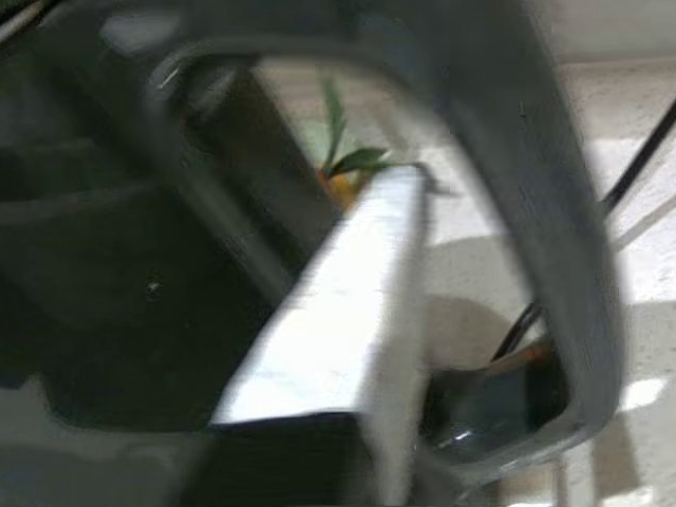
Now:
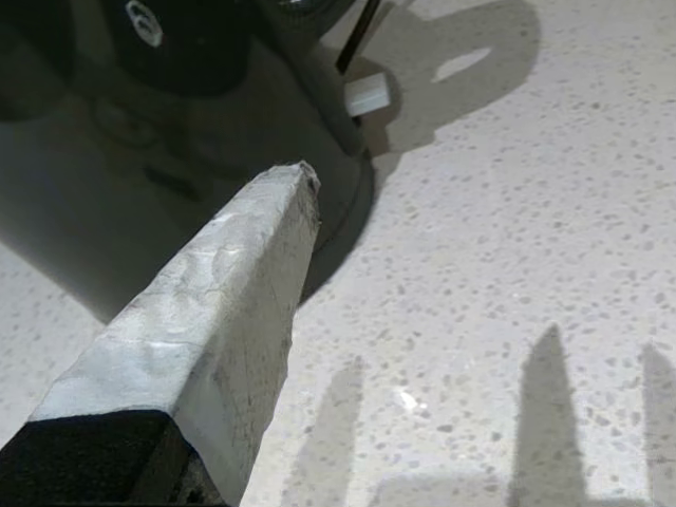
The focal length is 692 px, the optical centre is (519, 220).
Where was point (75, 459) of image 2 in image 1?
on the gripper
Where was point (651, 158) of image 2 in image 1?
out of view
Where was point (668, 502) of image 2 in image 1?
out of view
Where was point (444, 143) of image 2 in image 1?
out of view
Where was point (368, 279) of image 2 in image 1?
out of view
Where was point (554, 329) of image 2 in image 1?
out of view
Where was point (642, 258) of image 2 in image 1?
out of view
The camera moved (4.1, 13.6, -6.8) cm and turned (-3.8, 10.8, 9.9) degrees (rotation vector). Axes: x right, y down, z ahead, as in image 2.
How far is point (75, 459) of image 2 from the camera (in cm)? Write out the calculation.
Match in image 1: it moves with the camera, so can't triangulate
Depth by eye ≈ 7.2 cm
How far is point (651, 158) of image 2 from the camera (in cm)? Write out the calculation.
Match in image 1: out of view, so can't triangulate
Depth by eye ≈ 31.3 cm
